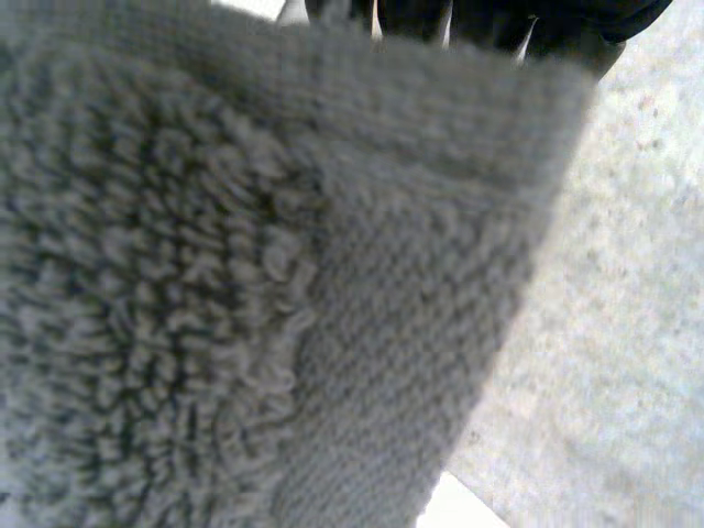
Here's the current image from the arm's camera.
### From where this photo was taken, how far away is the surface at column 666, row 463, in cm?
56.0 cm

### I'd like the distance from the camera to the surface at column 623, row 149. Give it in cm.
61.0 cm

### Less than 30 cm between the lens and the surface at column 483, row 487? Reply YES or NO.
NO

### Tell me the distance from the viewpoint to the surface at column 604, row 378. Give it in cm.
60.0 cm

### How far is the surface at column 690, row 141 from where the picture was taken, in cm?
57.3 cm

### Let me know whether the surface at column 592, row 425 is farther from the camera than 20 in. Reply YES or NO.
YES

